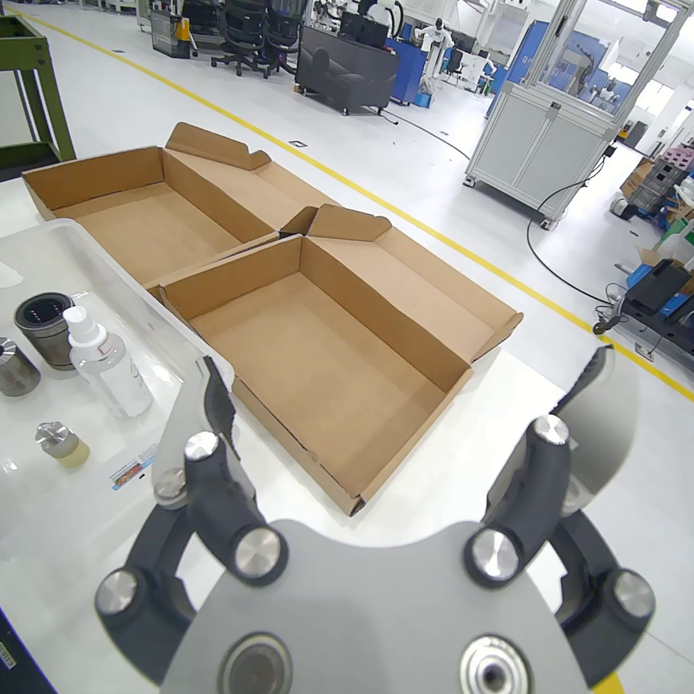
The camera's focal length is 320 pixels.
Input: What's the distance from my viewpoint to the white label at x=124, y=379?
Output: Estimated at 27.8 cm.
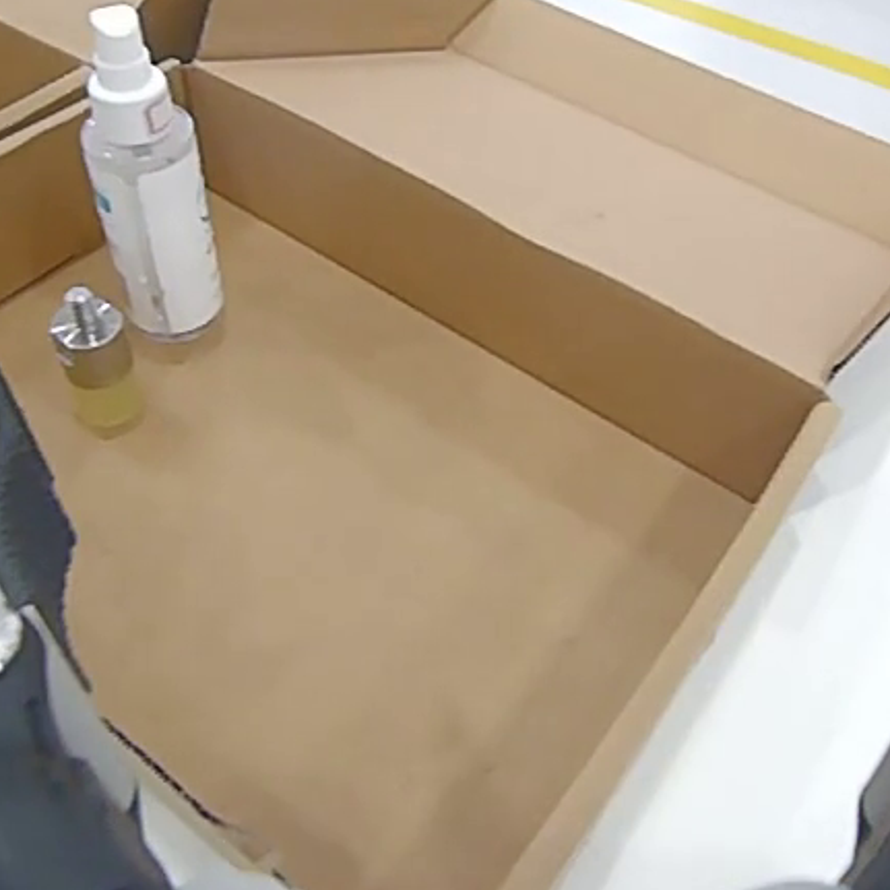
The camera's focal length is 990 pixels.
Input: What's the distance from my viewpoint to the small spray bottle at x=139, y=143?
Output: Estimated at 34.6 cm.
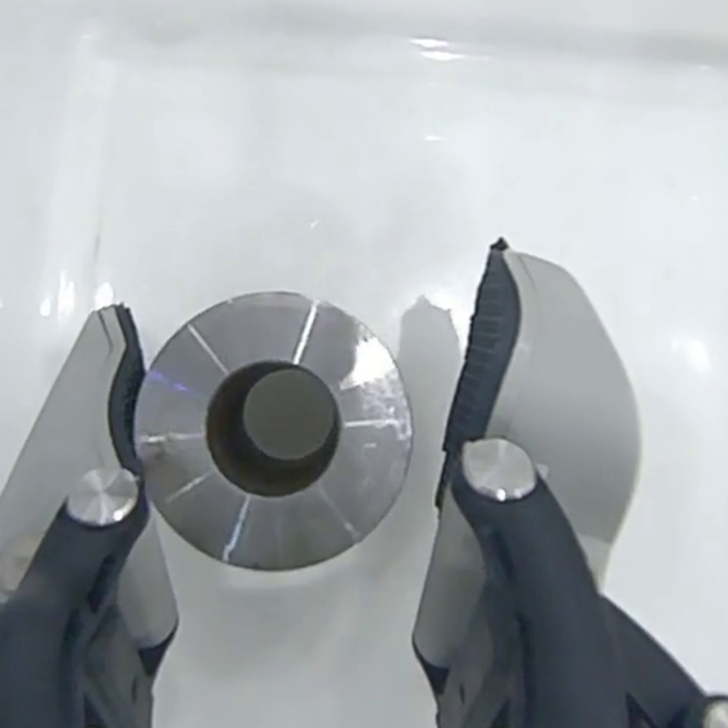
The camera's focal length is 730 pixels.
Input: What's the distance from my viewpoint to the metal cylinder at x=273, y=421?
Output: Estimated at 9.6 cm.
